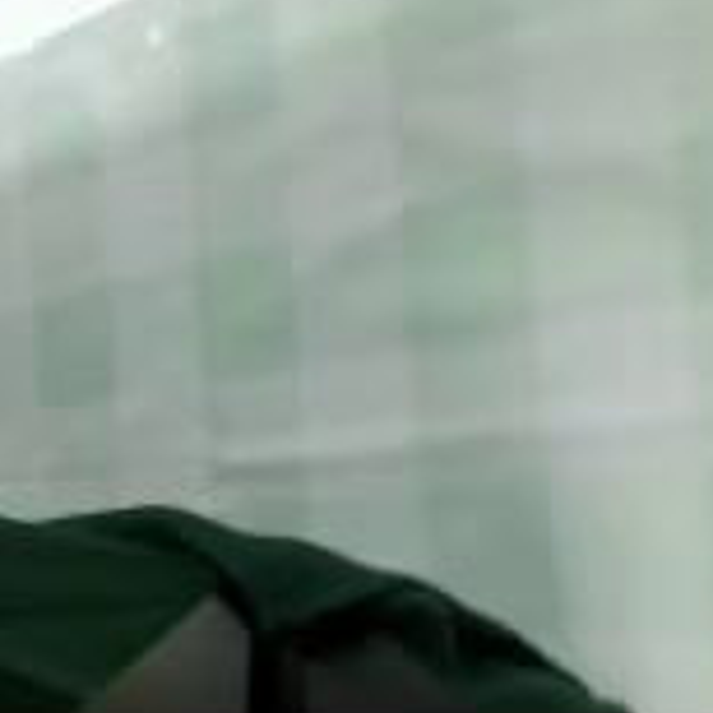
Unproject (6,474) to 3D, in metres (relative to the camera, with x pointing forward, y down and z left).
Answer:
(0.391, 0.045, 0.132)

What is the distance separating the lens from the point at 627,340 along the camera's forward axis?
270 millimetres

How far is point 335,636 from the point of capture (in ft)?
0.52

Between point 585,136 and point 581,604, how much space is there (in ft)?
0.39

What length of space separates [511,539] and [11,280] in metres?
0.21

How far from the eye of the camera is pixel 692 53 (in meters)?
0.26

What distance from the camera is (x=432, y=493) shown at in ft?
0.97

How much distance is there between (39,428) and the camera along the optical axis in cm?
38.2

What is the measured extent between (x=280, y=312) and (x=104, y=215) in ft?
0.28

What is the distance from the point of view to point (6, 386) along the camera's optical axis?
0.39m

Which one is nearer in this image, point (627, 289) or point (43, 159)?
point (627, 289)

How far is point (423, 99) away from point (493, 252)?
0.160 ft

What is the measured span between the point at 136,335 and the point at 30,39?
0.12 meters

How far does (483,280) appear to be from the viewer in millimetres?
290

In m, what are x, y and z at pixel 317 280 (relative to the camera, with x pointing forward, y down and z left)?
(0.318, -0.023, 0.012)

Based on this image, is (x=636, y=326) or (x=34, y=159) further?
(x=34, y=159)

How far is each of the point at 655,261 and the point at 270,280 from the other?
116mm

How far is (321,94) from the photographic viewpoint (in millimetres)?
318

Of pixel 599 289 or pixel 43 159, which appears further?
pixel 43 159

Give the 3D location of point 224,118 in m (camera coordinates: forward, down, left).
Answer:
(0.337, -0.076, 0.042)

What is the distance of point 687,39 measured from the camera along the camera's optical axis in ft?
0.87
